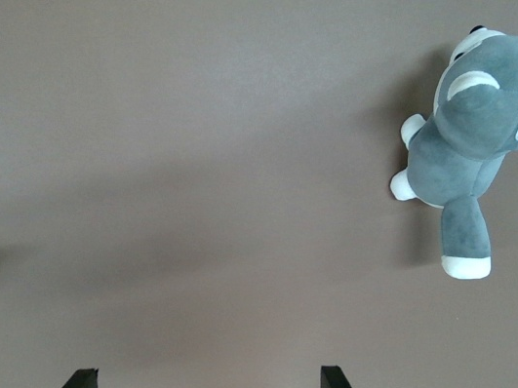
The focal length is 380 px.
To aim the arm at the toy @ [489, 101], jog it two hundred fifty millimetres to the right and one hundred sixty-two millimetres up.
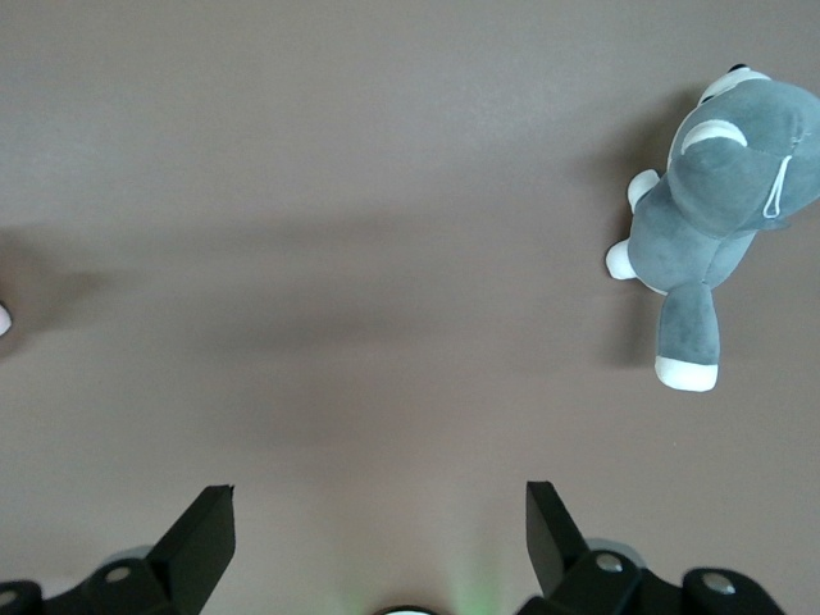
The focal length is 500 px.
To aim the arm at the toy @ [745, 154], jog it two hundred fifty-one millimetres to the right and one hundred forty-eight millimetres up.
